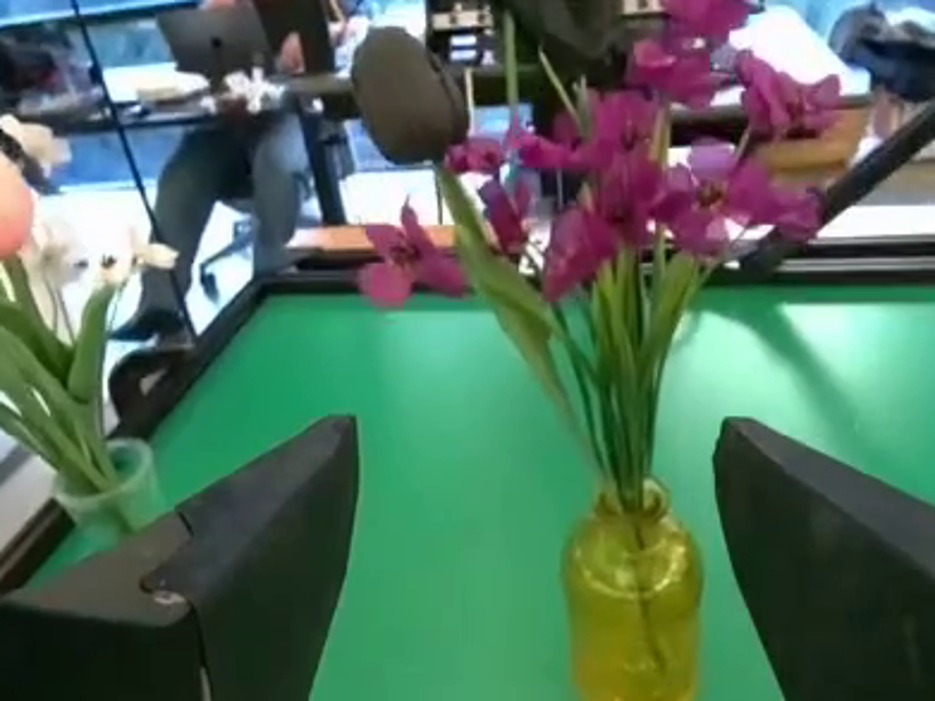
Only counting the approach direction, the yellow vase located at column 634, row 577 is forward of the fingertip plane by 6.7 inches.
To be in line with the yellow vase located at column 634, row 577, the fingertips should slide 2.3 inches to the right.
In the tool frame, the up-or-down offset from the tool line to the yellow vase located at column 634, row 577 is 6.1 inches down.
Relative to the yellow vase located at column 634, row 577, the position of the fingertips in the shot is higher.
